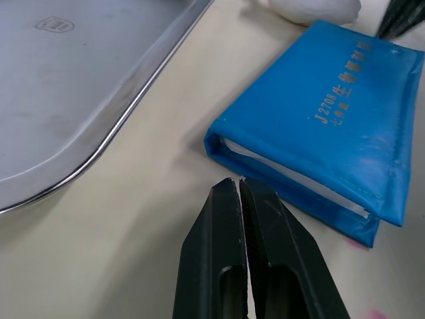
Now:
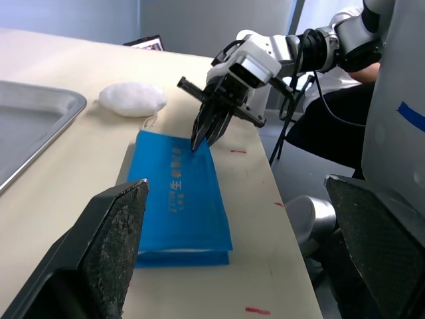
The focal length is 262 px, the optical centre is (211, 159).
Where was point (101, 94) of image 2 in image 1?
out of view
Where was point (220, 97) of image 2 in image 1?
out of view
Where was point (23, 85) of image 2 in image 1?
out of view
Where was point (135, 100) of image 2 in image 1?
out of view
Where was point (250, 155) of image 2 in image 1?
out of view
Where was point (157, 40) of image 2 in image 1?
out of view
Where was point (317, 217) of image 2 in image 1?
out of view
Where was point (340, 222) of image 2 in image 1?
on the gripper
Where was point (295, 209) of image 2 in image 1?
out of view
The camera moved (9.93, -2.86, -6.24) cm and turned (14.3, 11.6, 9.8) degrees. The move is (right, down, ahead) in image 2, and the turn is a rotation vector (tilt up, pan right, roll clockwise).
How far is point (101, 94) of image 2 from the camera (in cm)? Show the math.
Match in image 1: out of view, so can't triangulate
Depth ≈ 35.8 cm
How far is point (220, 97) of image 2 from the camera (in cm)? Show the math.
Match in image 1: out of view, so can't triangulate
Depth ≈ 29.7 cm
